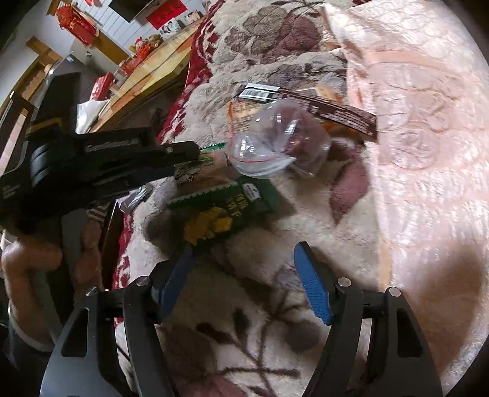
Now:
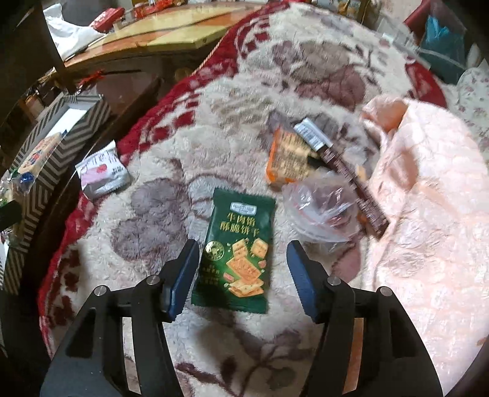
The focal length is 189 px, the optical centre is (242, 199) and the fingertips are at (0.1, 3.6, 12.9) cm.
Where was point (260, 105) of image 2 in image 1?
[229, 88]
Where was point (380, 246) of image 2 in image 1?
[377, 146]
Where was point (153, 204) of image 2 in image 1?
[166, 195]
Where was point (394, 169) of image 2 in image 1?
[357, 68]
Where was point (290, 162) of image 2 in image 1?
[247, 123]
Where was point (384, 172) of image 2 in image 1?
[355, 76]
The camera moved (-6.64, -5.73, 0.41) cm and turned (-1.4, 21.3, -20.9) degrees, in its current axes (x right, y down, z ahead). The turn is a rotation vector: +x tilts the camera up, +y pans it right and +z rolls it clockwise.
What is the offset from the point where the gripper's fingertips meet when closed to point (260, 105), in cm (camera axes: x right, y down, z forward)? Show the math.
In image 1: (229, 88)
Lens distortion: significant, but it mostly cancels in the depth
With the camera's turn undone = (229, 88) rotated by (1.4, -21.3, 20.9) degrees = (201, 65)
Disparity in x = 201 - 260 = -59 px
Pixels from centre = 201 - 242 = -41 px
Depth = (focal length * move right - pixels from centre * move ahead) / disparity = (189 * (-6.64) - (-41) * 0.41) / (-59) = (-1254.96 - (-16.81)) / (-59) = -1238.15 / (-59) = 21.0 cm
Right of the camera: about 2.2 cm
Down from the camera: about -11.6 cm
Offset = (right, down, depth) - fingertips = (2.2, -11.6, 21.0) - (0.1, 3.6, 12.9) = (2.1, -15.2, 8.1) cm
Between the fingers? no
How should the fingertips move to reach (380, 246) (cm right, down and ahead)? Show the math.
In image 1: (377, 146)
Lens distortion: too large to triangulate
Depth by eye: about 14.0 cm
Right of the camera: about 13.1 cm
Down from the camera: about 4.4 cm
Offset = (right, down, depth) - fingertips = (13.1, 4.4, 14.0) - (0.1, 3.6, 12.9) = (13.0, 0.8, 1.1) cm
Between the fingers? no
